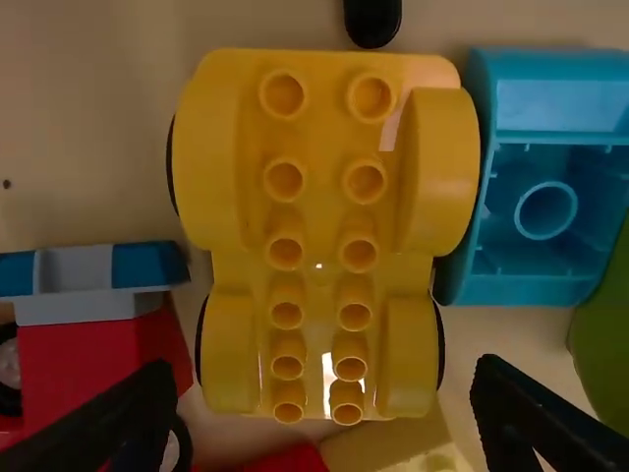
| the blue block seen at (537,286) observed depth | 9.3cm |
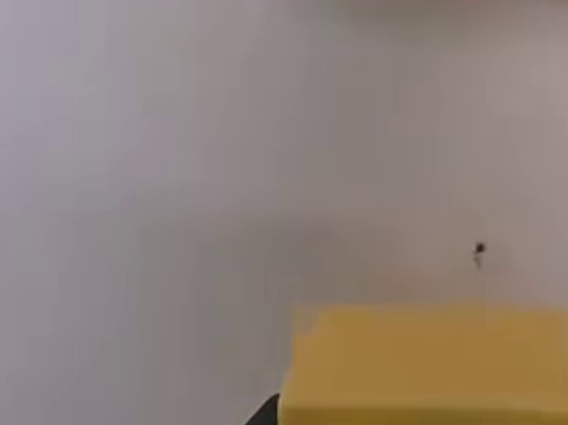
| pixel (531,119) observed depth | 10.5cm |
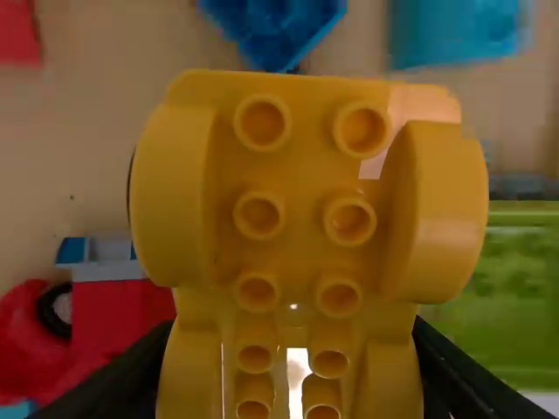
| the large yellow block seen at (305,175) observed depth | 6.3cm |
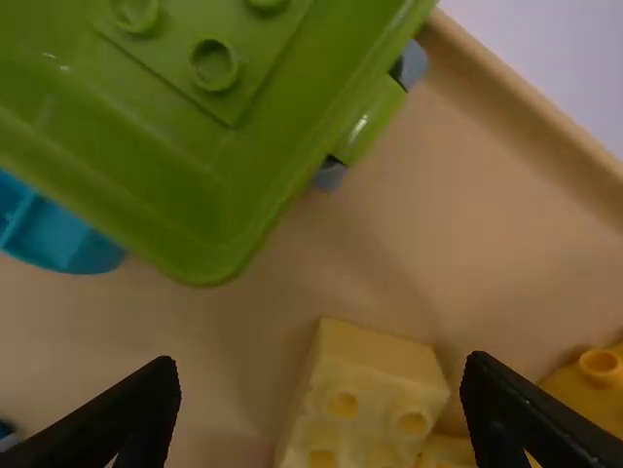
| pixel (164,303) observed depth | 10.8cm |
